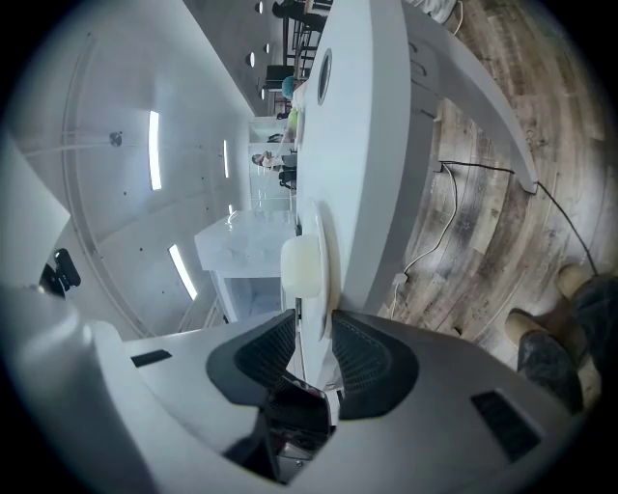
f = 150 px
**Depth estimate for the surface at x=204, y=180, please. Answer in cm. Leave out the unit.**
414.1

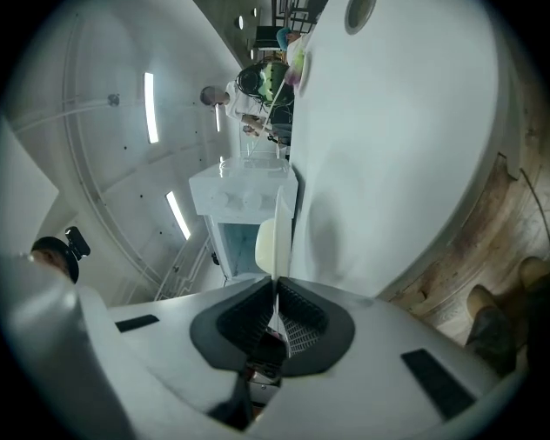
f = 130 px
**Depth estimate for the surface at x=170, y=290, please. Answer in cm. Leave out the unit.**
254.0

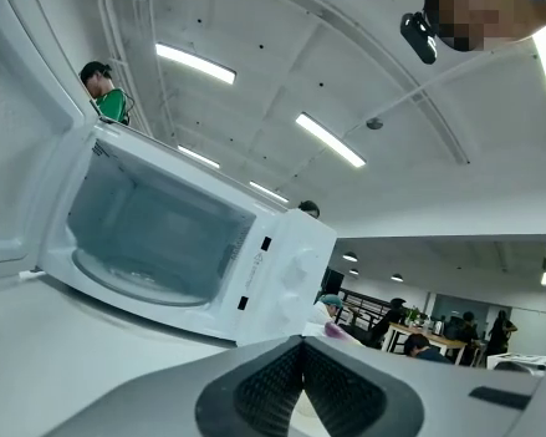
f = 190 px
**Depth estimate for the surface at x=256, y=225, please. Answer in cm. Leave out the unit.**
30.0

